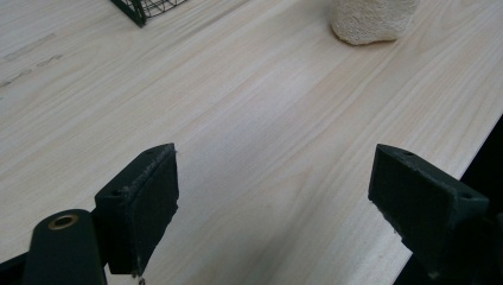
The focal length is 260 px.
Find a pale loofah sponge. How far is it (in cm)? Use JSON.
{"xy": [367, 20], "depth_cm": 18.3}
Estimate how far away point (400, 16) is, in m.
0.179
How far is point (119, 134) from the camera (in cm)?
16.8
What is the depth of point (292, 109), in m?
0.177
